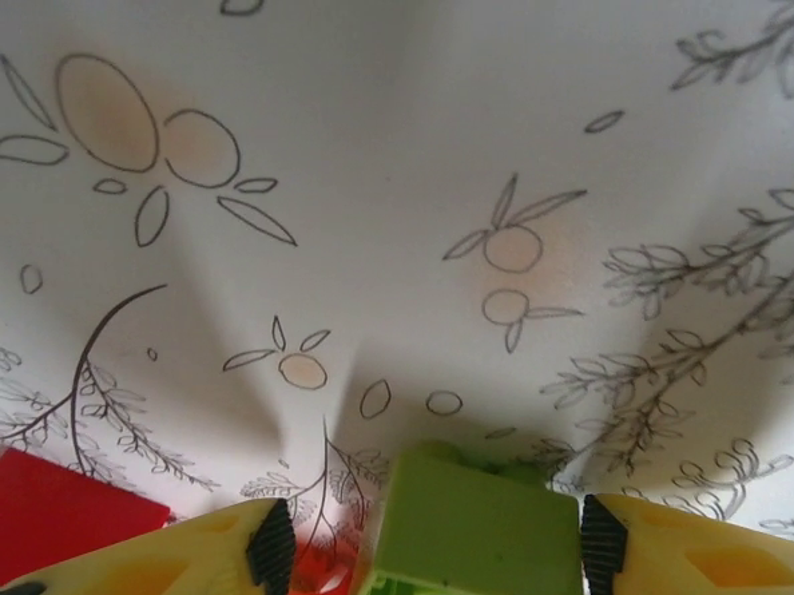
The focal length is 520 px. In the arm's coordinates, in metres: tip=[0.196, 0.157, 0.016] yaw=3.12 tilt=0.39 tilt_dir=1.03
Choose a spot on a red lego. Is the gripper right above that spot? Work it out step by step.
Red lego: pixel (68, 515)
Spot straight below the gripper: (438, 519)
Offset right in the picture: about -0.086 m
Offset up in the picture: about -0.022 m
Picture right, in the arm's axes = (cos(yaw), sin(yaw)) = (cos(3.12), sin(3.12)) = (-1.000, 0.022)
Picture up, in the arm's axes = (-sin(yaw), cos(yaw)) = (-0.022, -1.000)
Move = offset right * picture right + offset up * picture up = -0.086 * (-1.000, 0.022) + (-0.022) * (-0.022, -1.000) = (0.086, 0.020) m
Target = tip + move = (0.196, 0.157) + (0.086, 0.020) = (0.282, 0.177) m
Distance to move = sqrt(0.086^2 + 0.020^2) = 0.088 m
Lined up (within 0.02 m)? 0.088 >= 0.02, so no
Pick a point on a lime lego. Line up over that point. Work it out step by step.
Lime lego: pixel (468, 534)
Spot straight below the gripper: (438, 519)
Offset right in the picture: about 0.006 m
Offset up in the picture: about 0.010 m (as if seen from straight overhead; perspective puts the point's pixel below the landing spot)
Picture right, in the arm's axes = (cos(yaw), sin(yaw)) = (cos(3.12), sin(3.12)) = (-1.000, 0.022)
Picture up, in the arm's axes = (-sin(yaw), cos(yaw)) = (-0.022, -1.000)
Move = offset right * picture right + offset up * picture up = 0.006 * (-1.000, 0.022) + 0.010 * (-0.022, -1.000) = (-0.006, -0.010) m
Target = tip + move = (0.196, 0.157) + (-0.006, -0.010) = (0.190, 0.147) m
Distance to move = sqrt((-0.006)^2 + (-0.010)^2) = 0.012 m
Lined up before moving (within 0.02 m)? 0.012 < 0.02, so yes
